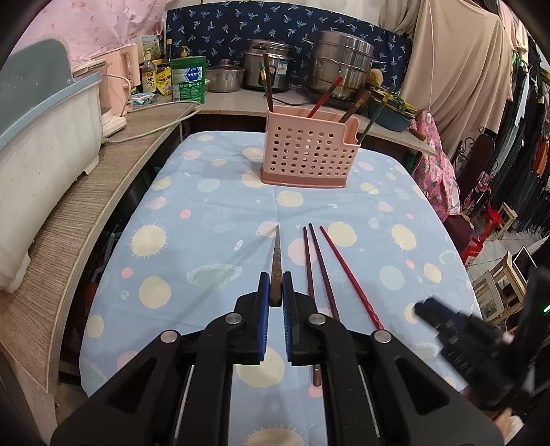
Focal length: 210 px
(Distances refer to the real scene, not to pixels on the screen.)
point (x=427, y=345) / point (x=309, y=278) distance: 9 inches
point (x=388, y=154) observed depth: 35 inches
sensor-to-point (x=397, y=77) distance: 34 inches
3D dist point (x=324, y=126) to point (x=397, y=77): 43 inches
point (x=324, y=126) distance to camera: 13 inches
point (x=427, y=345) z distance from camera: 9 inches
far object point (x=367, y=100) vs point (x=155, y=229): Point (x=367, y=100)
point (x=309, y=278) camera depth: 11 inches
